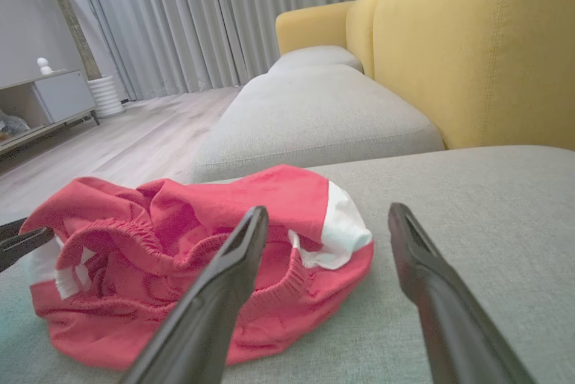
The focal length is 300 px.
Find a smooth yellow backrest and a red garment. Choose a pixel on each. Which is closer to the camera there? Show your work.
Smooth yellow backrest: at (515, 25), depth ≈ 46.8 cm
Red garment: at (142, 236), depth ≈ 19.8 cm
Compare the depths: 19.8 < 46.8
Closer to the camera: red garment
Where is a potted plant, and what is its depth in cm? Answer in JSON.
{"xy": [107, 107], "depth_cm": 287.3}
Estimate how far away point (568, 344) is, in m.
0.172
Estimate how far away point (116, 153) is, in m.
1.871
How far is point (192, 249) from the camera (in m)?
0.201
